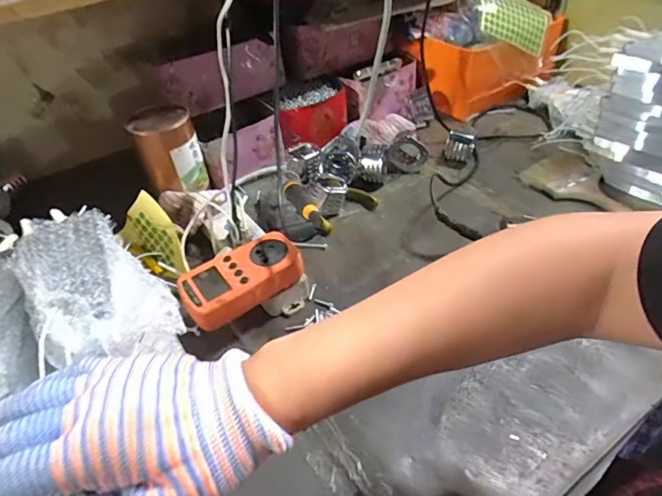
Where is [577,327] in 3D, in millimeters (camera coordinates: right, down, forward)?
(144, 47, 271)

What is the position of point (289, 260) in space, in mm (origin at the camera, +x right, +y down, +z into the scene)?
(-44, 13, 493)

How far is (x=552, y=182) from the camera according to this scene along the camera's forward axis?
2.146ft

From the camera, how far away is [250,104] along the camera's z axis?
74.0 cm

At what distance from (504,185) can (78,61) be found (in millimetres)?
676

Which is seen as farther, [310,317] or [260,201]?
[260,201]

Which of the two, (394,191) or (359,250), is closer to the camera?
(359,250)

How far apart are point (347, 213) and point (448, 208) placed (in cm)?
13.9

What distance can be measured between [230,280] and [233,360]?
0.817ft

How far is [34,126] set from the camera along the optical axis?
2.422 feet

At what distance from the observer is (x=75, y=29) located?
2.262 ft

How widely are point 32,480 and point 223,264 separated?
0.328m

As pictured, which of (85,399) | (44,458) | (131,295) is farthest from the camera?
(131,295)

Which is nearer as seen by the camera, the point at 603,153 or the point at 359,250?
the point at 359,250

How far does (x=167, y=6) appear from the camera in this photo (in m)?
0.730

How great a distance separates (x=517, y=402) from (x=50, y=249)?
0.427 m

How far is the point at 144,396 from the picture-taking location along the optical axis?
0.691ft

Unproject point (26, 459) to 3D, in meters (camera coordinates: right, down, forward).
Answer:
(-0.124, 0.086, 0.189)

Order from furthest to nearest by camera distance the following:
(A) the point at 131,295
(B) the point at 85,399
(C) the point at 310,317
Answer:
1. (C) the point at 310,317
2. (A) the point at 131,295
3. (B) the point at 85,399

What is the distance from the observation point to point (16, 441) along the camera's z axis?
0.201 m

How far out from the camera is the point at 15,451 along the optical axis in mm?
198

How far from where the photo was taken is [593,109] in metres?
0.672

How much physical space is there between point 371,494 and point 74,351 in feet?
0.838
